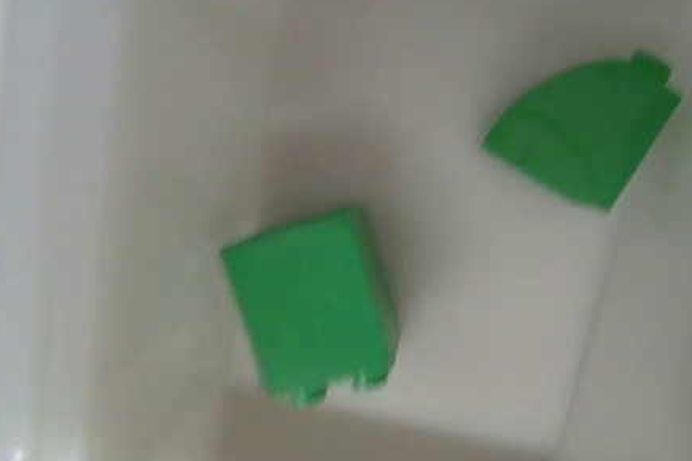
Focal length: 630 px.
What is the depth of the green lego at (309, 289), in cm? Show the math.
Real size: about 3.8 cm
Edges: (291, 225), (336, 380)
Size in the image = sqrt((336 - 291)^2 + (380 - 225)^2) = 161 px
Depth = focal length * real size / size in the image = 630 * 3.8 / 161 = 14.9 cm
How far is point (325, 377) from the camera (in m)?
0.147
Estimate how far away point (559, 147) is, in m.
0.135
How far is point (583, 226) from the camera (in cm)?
16.6
